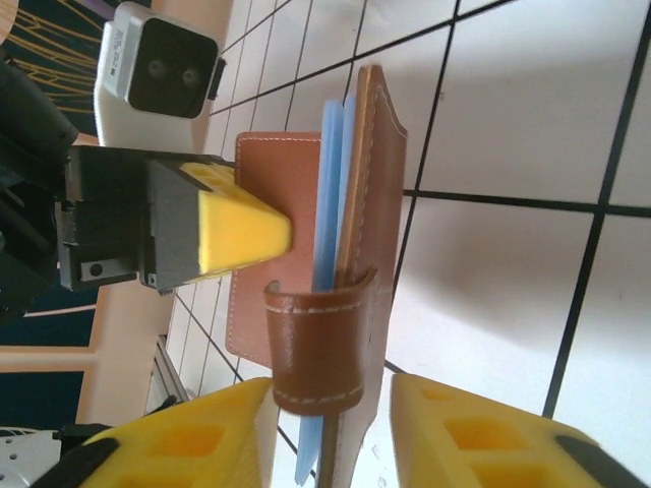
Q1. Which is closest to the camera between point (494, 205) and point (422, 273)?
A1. Point (494, 205)

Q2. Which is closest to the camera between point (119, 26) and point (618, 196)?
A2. Point (618, 196)

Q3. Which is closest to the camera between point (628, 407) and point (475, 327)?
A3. Point (628, 407)

